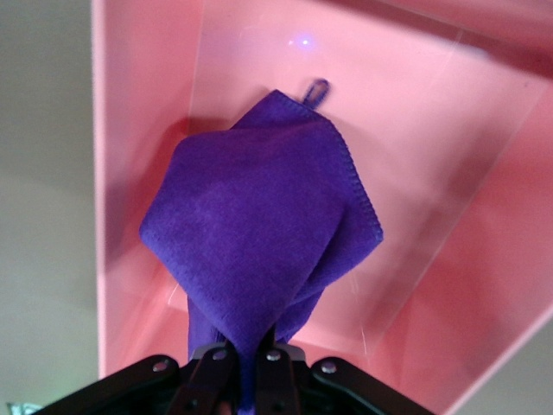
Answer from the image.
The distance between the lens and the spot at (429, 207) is 10.0 inches.
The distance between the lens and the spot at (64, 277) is 13.1 inches.
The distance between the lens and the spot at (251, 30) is 8.1 inches.
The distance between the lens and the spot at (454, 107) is 8.5 inches.
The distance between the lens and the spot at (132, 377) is 4.1 inches.
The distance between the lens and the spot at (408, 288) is 11.6 inches.
